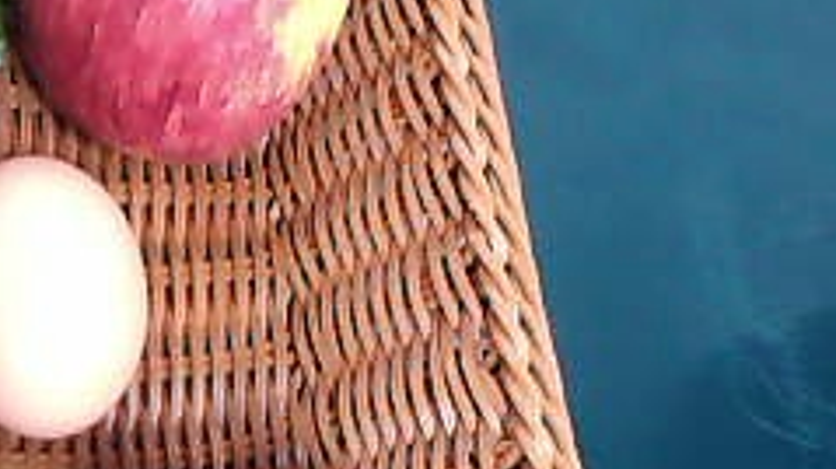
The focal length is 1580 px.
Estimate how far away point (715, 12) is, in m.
0.456
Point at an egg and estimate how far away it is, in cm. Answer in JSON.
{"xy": [36, 267], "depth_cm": 31.4}
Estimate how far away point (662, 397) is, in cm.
40.7
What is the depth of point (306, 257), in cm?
37.1
